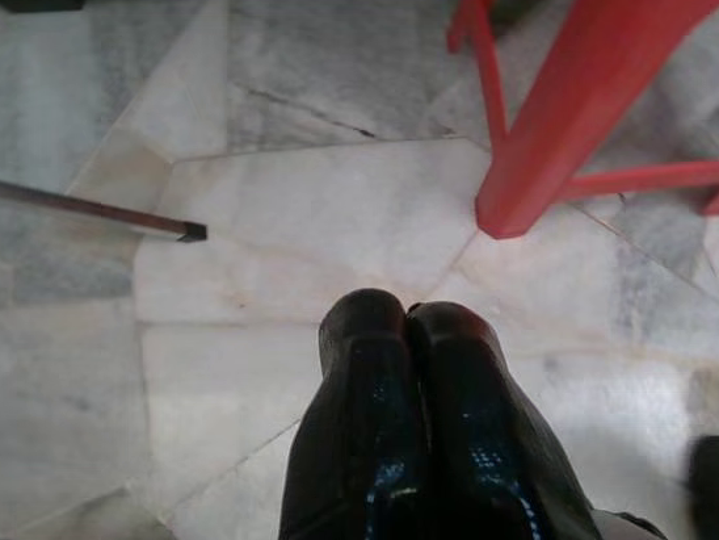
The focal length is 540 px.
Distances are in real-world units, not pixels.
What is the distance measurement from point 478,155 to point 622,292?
0.257 m

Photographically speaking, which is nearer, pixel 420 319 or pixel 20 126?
pixel 420 319

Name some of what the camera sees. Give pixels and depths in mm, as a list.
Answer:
- stool [588,97]: 443 mm

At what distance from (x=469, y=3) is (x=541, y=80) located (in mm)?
259

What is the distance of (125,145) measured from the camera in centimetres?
77.2

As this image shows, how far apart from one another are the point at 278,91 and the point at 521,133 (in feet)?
1.267

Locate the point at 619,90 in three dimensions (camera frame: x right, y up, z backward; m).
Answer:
(0.211, 0.146, -0.428)

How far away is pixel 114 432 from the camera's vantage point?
664 mm

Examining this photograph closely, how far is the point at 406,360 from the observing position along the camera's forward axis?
73mm

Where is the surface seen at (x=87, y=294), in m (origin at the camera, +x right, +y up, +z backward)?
(-0.365, -0.034, -0.709)

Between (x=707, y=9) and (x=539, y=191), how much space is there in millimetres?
245

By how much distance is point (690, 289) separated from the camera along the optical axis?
670 millimetres

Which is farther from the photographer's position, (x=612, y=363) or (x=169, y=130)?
(x=169, y=130)

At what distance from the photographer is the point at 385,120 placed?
2.463 feet

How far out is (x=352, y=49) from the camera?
2.596ft

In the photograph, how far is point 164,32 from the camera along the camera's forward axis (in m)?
0.824

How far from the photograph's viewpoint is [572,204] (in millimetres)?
704
